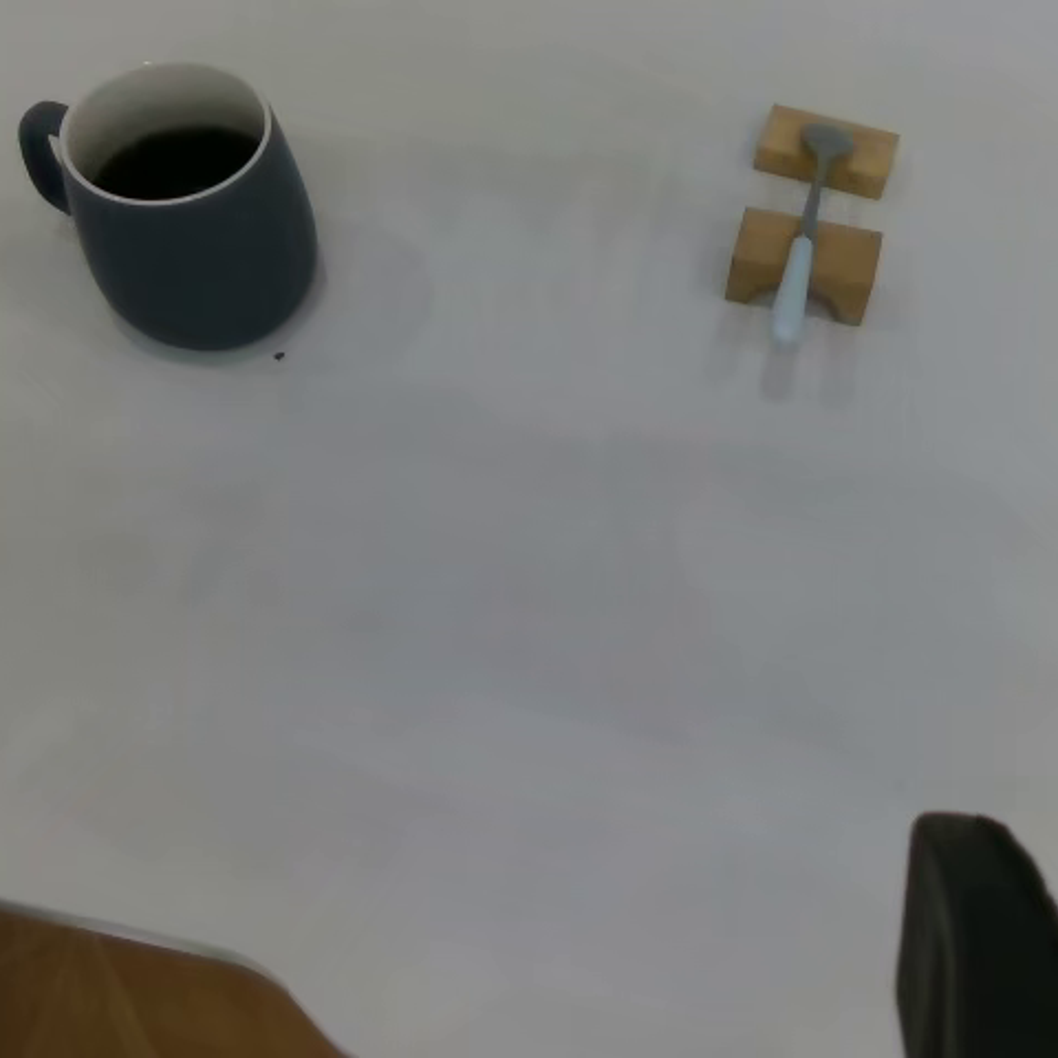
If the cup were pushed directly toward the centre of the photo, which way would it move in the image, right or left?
right
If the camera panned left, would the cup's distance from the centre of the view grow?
no
